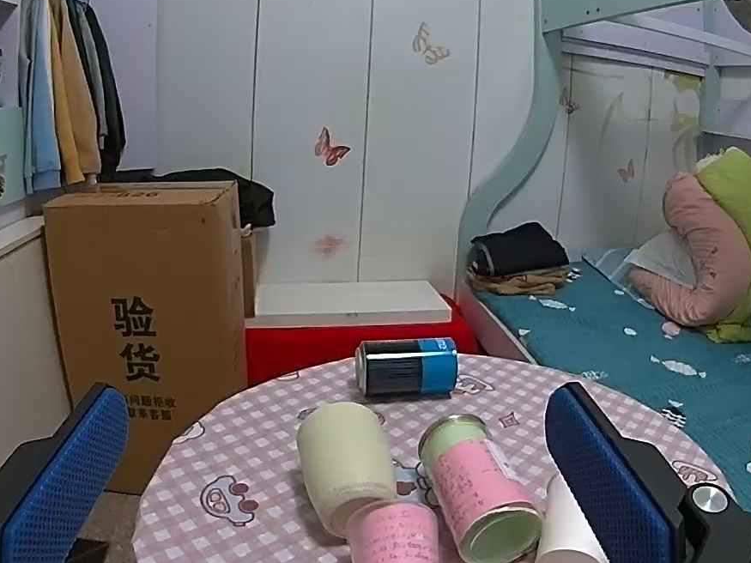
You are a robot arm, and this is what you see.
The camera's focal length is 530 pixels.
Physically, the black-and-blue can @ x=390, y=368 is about 12 centimetres in length.
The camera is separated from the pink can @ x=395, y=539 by 31 centimetres.
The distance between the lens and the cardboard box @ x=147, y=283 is 115 centimetres.
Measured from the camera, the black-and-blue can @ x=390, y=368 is 58 centimetres away.
